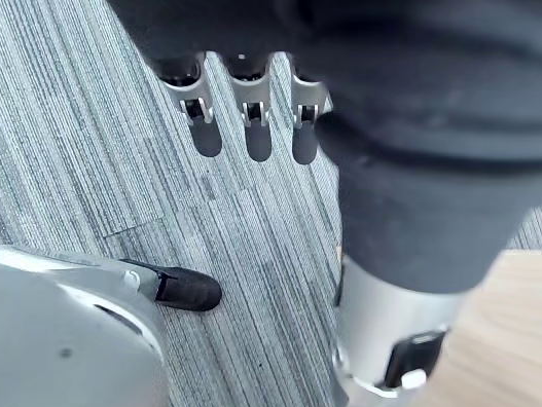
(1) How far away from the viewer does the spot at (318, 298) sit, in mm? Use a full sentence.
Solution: From the lens, the spot at (318, 298) is about 638 millimetres away.
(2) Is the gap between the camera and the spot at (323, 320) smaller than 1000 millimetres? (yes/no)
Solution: yes
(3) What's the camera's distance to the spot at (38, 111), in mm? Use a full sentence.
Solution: The camera sees the spot at (38, 111) at a depth of 526 millimetres.
